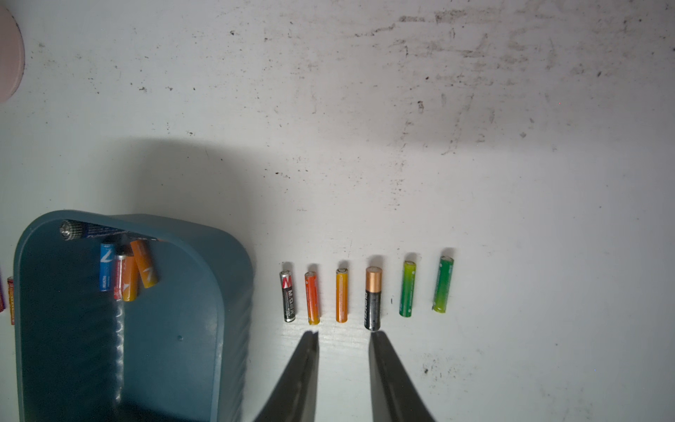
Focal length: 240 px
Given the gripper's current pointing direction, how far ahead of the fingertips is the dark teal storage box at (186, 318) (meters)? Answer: 0.098 meters
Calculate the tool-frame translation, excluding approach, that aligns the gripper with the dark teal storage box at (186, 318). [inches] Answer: 5.8 inches to the left, then 4.0 inches down
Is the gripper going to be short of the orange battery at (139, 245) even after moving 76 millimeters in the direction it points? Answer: yes
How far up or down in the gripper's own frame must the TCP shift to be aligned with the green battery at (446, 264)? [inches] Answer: 1.3 inches down
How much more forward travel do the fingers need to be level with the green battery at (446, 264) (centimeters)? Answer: 9.1 centimeters
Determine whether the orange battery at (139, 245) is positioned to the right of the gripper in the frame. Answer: no
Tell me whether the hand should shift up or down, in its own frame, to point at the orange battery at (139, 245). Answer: down
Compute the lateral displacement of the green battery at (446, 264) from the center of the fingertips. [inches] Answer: 3.4 inches to the right
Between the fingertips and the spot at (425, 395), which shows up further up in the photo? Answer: the fingertips
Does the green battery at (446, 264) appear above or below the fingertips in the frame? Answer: above
